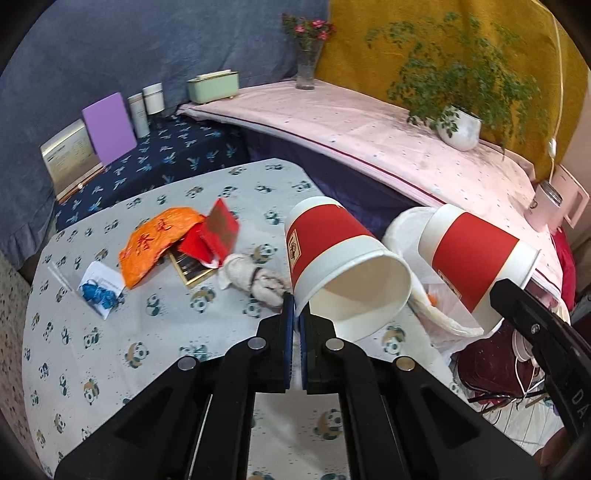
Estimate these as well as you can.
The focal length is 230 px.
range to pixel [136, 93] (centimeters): 59.1
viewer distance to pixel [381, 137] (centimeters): 53.8
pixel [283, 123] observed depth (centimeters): 52.8
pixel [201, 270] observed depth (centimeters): 26.8
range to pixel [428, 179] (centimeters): 38.5
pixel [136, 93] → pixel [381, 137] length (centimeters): 91.8
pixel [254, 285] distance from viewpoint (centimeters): 23.5
